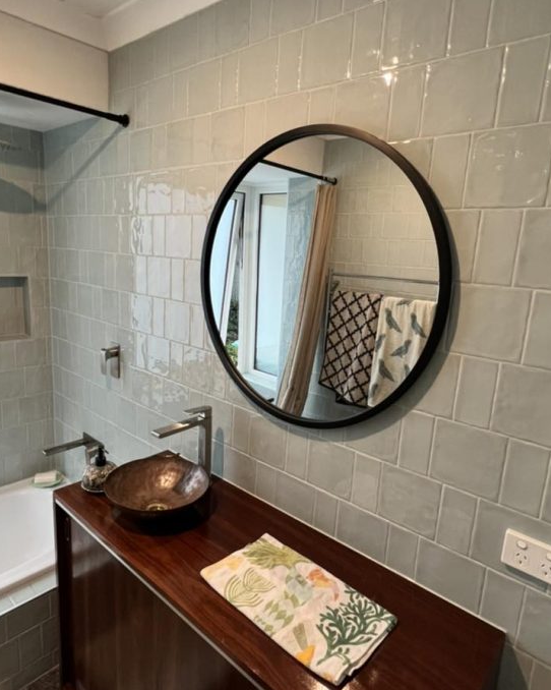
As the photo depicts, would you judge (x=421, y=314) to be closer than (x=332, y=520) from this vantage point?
Yes

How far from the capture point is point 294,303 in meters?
1.27

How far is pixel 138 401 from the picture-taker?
184 centimetres

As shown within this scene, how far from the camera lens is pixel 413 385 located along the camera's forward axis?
3.48ft

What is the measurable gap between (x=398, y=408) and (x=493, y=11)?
2.82 feet

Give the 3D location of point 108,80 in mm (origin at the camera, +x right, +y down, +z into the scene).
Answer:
(-692, -1090, 1767)

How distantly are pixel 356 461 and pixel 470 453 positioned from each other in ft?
0.98

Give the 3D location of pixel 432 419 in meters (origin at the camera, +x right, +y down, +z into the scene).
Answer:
(0.37, 0.18, 1.04)

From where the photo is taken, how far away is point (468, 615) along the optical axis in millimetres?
1031

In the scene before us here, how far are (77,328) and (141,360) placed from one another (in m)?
0.60

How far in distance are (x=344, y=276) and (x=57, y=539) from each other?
1241mm

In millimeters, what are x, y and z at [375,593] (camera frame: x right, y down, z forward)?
(240, 599, 1070)

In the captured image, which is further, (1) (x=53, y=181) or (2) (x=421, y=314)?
(1) (x=53, y=181)

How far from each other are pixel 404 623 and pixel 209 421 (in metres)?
0.78

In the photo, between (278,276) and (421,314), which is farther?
(278,276)

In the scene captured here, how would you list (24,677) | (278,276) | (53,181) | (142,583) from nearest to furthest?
1. (142,583)
2. (278,276)
3. (24,677)
4. (53,181)

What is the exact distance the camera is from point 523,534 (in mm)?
944

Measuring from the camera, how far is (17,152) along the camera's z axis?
83.9 inches

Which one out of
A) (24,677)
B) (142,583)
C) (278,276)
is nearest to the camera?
(142,583)

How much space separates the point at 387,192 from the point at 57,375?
6.75 feet

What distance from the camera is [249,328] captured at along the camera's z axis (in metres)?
1.40

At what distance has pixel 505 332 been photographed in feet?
3.04

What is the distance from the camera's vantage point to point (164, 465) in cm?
149
